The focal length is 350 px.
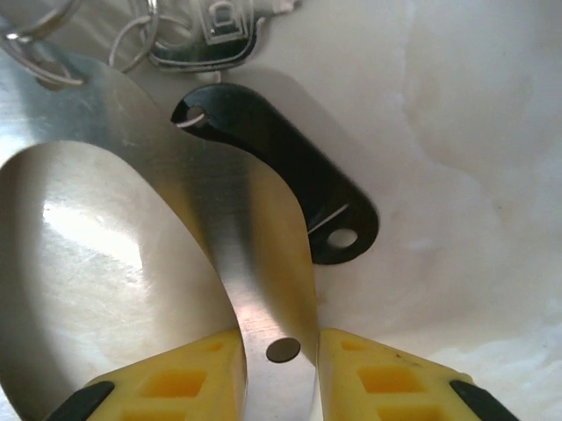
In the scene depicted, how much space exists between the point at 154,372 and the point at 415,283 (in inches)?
2.61

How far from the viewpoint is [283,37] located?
61mm

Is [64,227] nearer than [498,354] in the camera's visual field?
Yes

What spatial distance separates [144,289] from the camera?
79 mm

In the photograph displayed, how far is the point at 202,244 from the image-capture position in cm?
6.8

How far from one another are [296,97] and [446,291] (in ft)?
0.22

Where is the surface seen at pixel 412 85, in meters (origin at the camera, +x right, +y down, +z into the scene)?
(0.026, -0.025, 0.068)

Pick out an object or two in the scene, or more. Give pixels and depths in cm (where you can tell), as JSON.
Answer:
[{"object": "silver key", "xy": [219, 35], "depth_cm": 5.9}, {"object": "keyring", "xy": [219, 219]}, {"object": "counter", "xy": [474, 175], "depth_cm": 7.9}, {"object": "black tag", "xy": [281, 167], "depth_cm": 6.9}]

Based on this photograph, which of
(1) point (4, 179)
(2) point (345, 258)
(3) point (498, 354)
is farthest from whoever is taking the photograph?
(3) point (498, 354)

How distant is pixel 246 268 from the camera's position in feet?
0.24

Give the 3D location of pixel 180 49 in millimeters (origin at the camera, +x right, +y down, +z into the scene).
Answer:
(-17, -28, 59)

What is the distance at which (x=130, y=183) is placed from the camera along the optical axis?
68 millimetres

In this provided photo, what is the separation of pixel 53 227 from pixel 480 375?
131 millimetres

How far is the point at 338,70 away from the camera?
6.5 centimetres

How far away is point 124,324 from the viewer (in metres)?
0.08

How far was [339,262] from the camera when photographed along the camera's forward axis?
0.08 m

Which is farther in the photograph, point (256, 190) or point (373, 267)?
point (373, 267)

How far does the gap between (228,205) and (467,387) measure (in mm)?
55
